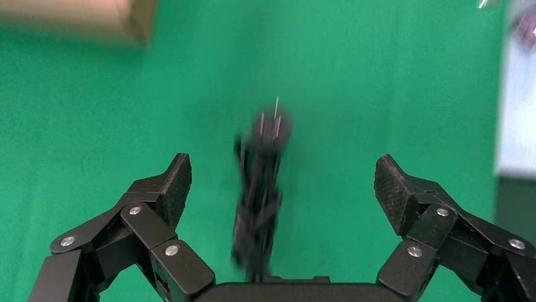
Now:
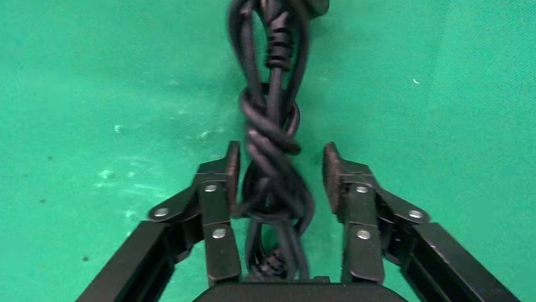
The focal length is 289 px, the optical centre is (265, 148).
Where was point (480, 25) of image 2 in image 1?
[412, 150]
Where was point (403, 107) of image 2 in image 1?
[368, 199]
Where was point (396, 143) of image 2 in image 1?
[364, 223]
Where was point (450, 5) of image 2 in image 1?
[392, 138]
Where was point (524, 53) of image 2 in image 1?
[441, 167]
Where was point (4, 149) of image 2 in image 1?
hidden
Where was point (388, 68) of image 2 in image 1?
[356, 174]
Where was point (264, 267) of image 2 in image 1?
out of view
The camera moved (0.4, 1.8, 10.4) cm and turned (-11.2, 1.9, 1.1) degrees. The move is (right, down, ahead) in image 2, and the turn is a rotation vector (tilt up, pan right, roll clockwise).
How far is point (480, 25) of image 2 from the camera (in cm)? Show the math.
Same point in image 1: (412, 150)
Lens distortion: small
Corrected for the turn = (412, 150) rotated by (11.2, -1.9, -1.1) degrees = (402, 91)
Parallax in x = 402 - 480 = -78 px
Pixels from centre = 402 - 265 = 137 px
Depth = (focal length * move right - pixels from centre * move ahead) / parallax = (289 * 0.4 - 137 * 10.4) / (-78) = (115.6 - 1424.8) / (-78) = -1309.2 / (-78) = 16.8 cm
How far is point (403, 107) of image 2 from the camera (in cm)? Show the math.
Same point in image 1: (368, 199)
Lens distortion: small
Corrected for the turn = (368, 199) rotated by (11.2, -1.9, -1.1) degrees = (356, 140)
Parallax in x = 356 - 403 = -47 px
Pixels from centre = 356 - 265 = 91 px
Depth = (focal length * move right - pixels from centre * move ahead) / parallax = (289 * 0.4 - 91 * 10.4) / (-47) = (115.6 - 946.4) / (-47) = -830.8 / (-47) = 17.7 cm
